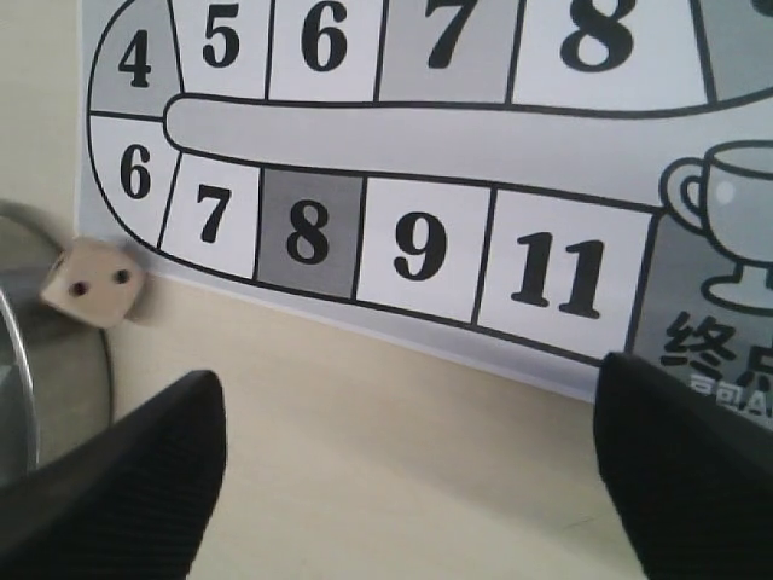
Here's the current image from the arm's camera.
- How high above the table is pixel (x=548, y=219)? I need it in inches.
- about 0.0 in
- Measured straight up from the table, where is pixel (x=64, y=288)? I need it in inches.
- about 1.2 in
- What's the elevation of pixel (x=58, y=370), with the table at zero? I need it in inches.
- about 1.2 in
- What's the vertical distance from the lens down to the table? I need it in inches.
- about 7.1 in
